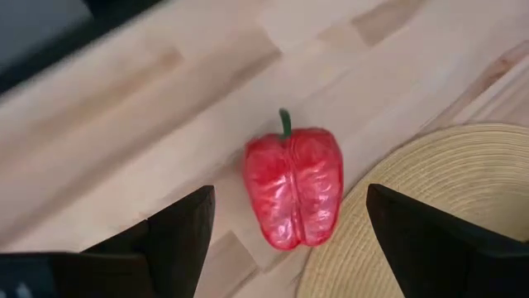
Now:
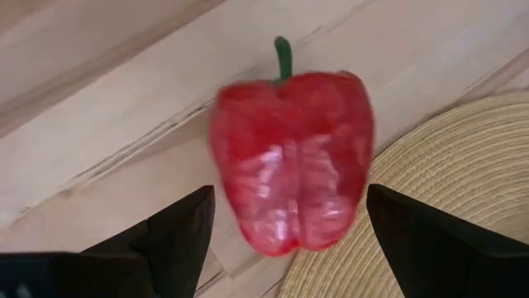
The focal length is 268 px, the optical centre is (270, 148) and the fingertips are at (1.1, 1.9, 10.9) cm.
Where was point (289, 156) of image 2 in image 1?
[290, 182]
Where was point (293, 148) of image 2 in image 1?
[292, 177]
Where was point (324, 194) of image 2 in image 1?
[314, 205]
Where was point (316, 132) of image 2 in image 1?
[306, 167]
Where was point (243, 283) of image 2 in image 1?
[273, 276]
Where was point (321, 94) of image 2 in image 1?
[307, 144]
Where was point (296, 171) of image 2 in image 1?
[295, 191]
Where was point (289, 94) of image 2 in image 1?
[288, 145]
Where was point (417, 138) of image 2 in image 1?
[389, 163]
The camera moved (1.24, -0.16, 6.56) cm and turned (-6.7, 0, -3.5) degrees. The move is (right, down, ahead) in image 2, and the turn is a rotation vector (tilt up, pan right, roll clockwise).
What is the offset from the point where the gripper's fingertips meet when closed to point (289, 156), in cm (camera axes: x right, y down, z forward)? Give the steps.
Match in image 1: (290, 182)
Lens distortion: small
Without the rotation = (290, 182) rotated by (6.7, 0, 3.5) degrees = (289, 152)
Parallax in y = 152 − 156 = -4 px, too small to triangulate
Depth by eye ≈ 10.2 cm
Right of the camera = (x − centre x) × depth ÷ focal length = (289 − 270) × 10.2 ÷ 268 = 0.7 cm
Down from the camera = (y − centre y) × depth ÷ focal length = (156 − 148) × 10.2 ÷ 268 = 0.3 cm
Offset = (right, down, depth) − fingertips = (0.7, 0.3, 10.2) − (1.1, 1.9, 10.9) = (-0.4, -1.6, -0.7) cm
Between the fingers? maybe
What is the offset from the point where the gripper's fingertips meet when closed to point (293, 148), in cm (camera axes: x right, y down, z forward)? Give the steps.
Match in image 1: (292, 177)
Lens distortion: small
Without the rotation = (292, 177) rotated by (6.7, 0, 3.5) degrees = (291, 147)
Parallax in x = 291 − 293 = -2 px, too small to triangulate
Depth by eye ≈ 10.2 cm
Right of the camera = (x − centre x) × depth ÷ focal length = (293 − 270) × 10.2 ÷ 268 = 0.9 cm
Down from the camera = (y − centre y) × depth ÷ focal length = (148 − 148) × 10.2 ÷ 268 = 0.0 cm
Offset = (right, down, depth) − fingertips = (0.9, 0.0, 10.2) − (1.1, 1.9, 10.9) = (-0.2, -1.9, -0.7) cm
Between the fingers? no
